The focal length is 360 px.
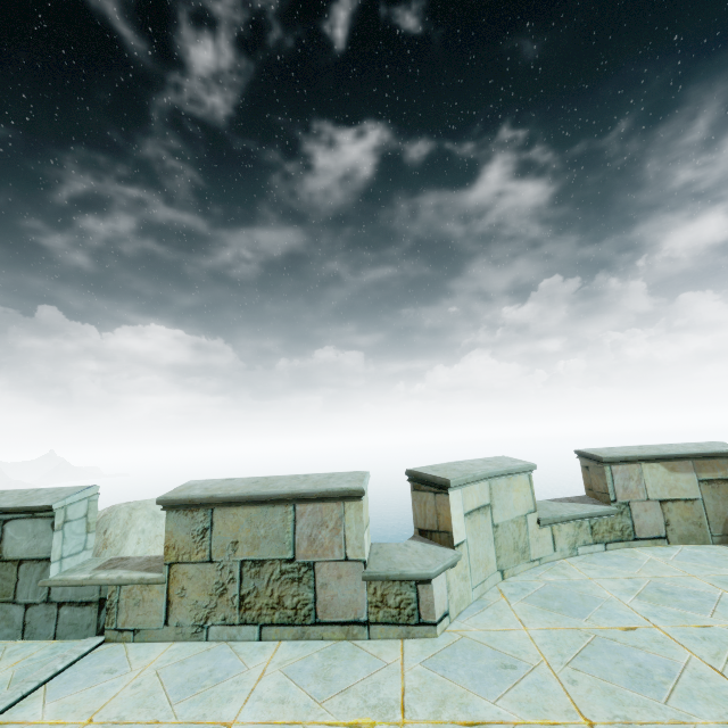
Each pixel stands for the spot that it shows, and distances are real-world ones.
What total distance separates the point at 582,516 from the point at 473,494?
7.74 feet

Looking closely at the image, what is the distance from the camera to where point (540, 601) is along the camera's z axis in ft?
13.8

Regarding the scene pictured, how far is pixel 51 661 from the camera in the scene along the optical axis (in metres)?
3.47

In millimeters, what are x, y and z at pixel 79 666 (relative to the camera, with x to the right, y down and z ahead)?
(-2735, 2899, 3494)

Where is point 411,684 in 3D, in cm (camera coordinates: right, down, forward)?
(38, 259, 294)

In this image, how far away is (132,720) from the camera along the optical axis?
2730mm

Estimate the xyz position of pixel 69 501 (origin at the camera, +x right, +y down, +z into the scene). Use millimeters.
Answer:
(-3563, 1661, 4410)

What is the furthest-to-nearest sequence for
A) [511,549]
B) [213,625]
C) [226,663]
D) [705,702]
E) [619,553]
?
[619,553], [511,549], [213,625], [226,663], [705,702]

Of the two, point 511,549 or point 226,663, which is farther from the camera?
point 511,549

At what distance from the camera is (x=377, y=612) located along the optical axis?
3.67 m

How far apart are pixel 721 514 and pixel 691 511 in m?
0.41

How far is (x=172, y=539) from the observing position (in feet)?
13.2

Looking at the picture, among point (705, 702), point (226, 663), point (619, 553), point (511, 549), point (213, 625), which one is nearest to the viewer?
point (705, 702)

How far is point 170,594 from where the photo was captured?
392 centimetres

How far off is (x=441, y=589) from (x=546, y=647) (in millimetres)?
1006

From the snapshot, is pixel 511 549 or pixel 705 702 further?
pixel 511 549

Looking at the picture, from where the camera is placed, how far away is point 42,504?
13.9 feet

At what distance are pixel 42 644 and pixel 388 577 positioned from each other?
3747 mm

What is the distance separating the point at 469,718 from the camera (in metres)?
2.55

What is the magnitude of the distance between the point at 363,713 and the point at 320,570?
130 centimetres

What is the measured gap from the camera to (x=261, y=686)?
9.93 ft

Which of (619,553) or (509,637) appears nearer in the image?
(509,637)

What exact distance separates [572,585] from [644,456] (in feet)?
9.13
